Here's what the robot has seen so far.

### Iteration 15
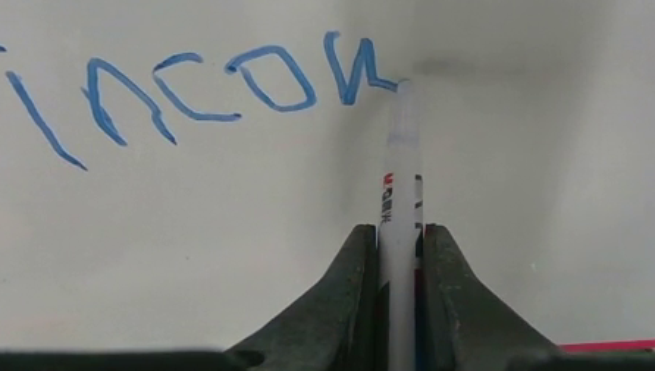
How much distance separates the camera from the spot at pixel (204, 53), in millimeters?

188 mm or so.


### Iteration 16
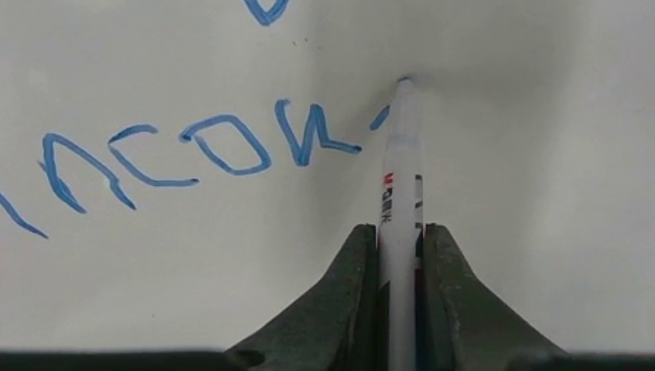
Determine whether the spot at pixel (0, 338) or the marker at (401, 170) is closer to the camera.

Should be the marker at (401, 170).

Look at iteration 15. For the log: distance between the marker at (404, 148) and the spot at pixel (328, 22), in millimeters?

They're about 47 mm apart.

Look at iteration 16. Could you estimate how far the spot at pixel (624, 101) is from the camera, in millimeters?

180 mm.

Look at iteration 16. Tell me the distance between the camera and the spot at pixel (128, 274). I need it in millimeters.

Roughly 243 mm.

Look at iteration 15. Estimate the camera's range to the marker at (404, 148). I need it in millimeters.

About 153 mm from the camera.

